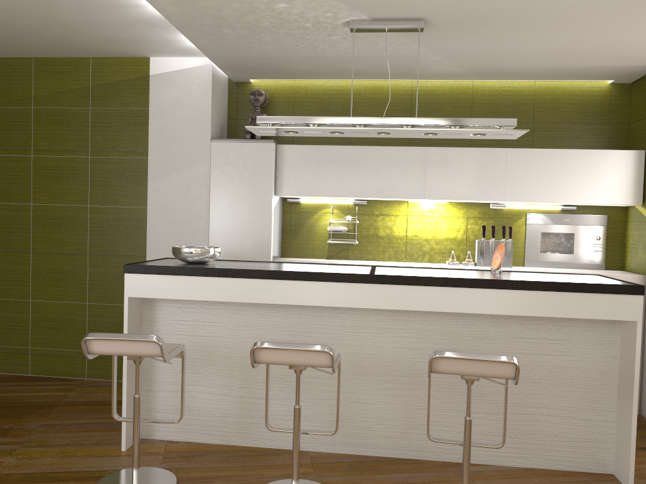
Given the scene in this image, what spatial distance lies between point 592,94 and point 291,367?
365 centimetres

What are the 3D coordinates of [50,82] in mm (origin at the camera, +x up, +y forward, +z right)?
(1364, 4772, -2322)

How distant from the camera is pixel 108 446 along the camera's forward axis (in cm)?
345

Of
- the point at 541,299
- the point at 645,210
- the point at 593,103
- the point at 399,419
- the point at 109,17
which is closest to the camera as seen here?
the point at 541,299

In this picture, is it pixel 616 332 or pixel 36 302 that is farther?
pixel 36 302

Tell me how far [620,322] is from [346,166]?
2352 mm

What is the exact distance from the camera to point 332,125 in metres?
3.51

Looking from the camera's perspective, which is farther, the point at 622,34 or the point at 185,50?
the point at 185,50

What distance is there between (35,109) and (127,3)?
6.00ft

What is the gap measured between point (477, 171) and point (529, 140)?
657 mm

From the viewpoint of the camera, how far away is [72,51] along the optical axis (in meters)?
4.59

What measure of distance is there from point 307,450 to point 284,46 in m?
2.74

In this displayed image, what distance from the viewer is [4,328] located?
16.1 feet

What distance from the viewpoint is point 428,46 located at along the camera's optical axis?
3.90 m

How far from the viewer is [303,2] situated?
318cm

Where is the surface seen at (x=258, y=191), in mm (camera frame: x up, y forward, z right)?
(419, 4614, -533)

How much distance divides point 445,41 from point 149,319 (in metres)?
2.68

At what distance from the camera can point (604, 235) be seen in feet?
15.6

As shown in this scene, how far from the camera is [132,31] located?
13.2 ft

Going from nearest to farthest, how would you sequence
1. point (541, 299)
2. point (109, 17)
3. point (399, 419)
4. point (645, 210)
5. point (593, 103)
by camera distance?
1. point (541, 299)
2. point (399, 419)
3. point (109, 17)
4. point (645, 210)
5. point (593, 103)

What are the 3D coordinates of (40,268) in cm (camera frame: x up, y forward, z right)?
(-23, 484, -244)

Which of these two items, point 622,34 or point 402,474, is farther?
point 622,34

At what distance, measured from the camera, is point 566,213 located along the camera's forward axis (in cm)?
506
